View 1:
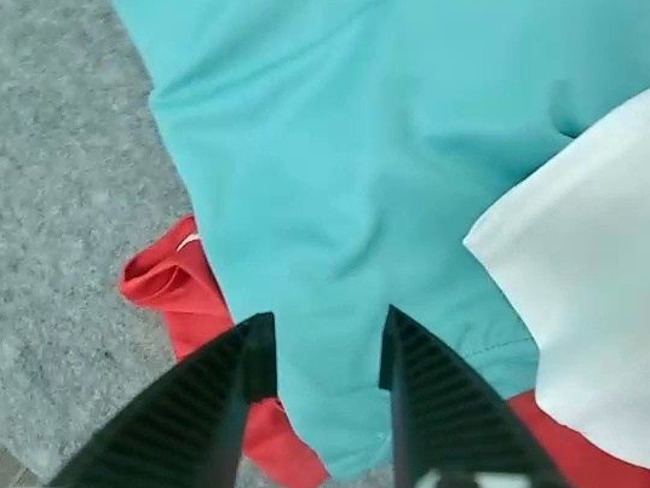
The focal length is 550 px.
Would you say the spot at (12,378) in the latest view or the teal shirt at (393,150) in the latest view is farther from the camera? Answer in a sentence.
The farther one is the spot at (12,378) in the latest view.
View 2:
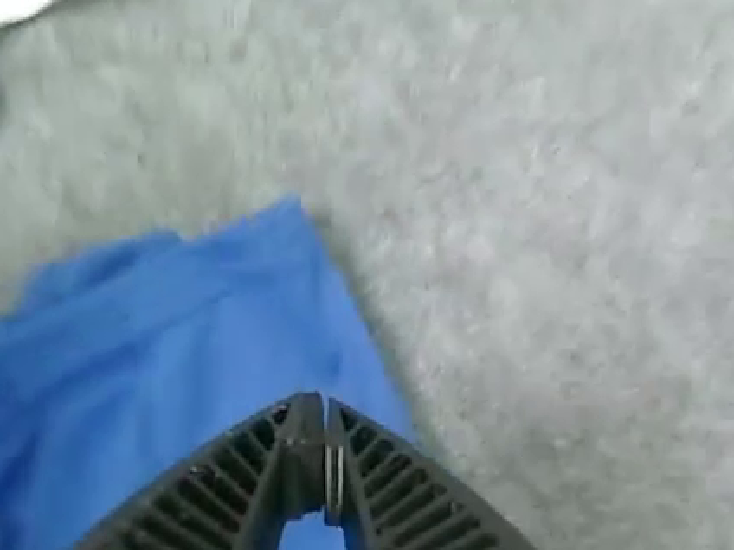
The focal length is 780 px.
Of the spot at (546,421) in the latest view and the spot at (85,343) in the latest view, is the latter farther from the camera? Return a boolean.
False
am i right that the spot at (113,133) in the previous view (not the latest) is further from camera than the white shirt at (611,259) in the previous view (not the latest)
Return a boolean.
True
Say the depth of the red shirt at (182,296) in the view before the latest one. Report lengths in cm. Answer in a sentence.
Its depth is about 25.9 cm.
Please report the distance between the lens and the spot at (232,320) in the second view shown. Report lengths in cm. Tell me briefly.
Close to 22.3 cm.
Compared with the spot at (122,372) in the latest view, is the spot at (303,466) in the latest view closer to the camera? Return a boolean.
True
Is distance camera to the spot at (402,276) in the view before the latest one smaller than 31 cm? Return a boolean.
True
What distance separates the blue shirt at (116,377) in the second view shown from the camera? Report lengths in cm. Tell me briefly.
Roughly 21.5 cm.
